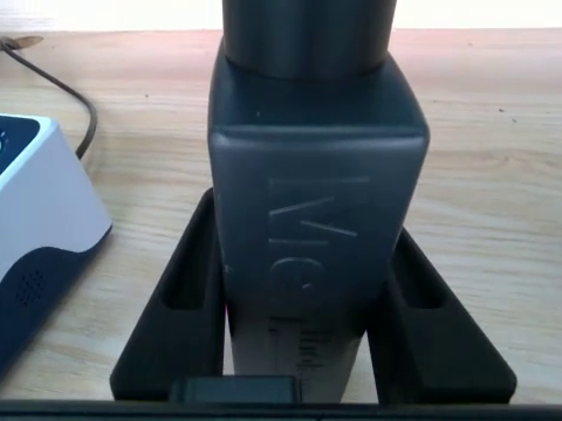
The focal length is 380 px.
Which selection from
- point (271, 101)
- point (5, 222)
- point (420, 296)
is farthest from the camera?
point (5, 222)

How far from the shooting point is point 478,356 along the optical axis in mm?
71

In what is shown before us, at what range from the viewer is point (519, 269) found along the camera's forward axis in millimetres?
168

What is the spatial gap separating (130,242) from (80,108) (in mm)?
173

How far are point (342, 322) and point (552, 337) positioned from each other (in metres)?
0.104

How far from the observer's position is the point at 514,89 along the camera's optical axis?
0.281 m

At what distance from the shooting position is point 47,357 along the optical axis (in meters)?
0.146

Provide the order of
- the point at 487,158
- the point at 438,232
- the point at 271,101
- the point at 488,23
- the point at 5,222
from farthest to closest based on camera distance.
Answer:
the point at 488,23, the point at 487,158, the point at 438,232, the point at 5,222, the point at 271,101

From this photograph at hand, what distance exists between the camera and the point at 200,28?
0.413 meters

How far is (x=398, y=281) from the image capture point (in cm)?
8.9

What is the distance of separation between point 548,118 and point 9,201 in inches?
11.73

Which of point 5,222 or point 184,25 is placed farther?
point 184,25

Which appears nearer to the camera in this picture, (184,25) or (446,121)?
(446,121)

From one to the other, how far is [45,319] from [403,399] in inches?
5.87

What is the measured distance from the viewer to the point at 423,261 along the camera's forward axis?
94mm

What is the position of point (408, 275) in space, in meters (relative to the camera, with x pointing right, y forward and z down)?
(0.030, 0.092, 0.015)

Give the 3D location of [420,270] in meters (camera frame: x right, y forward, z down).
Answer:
(0.033, 0.092, 0.014)

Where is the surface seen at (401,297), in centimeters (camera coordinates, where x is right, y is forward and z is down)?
(2.6, 8.4, 1.9)

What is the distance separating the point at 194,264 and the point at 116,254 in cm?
11.1

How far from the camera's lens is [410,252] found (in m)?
0.097

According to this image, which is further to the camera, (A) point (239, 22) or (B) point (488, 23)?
(B) point (488, 23)

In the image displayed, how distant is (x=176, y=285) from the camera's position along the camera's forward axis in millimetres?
84

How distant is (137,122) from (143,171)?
0.065 metres
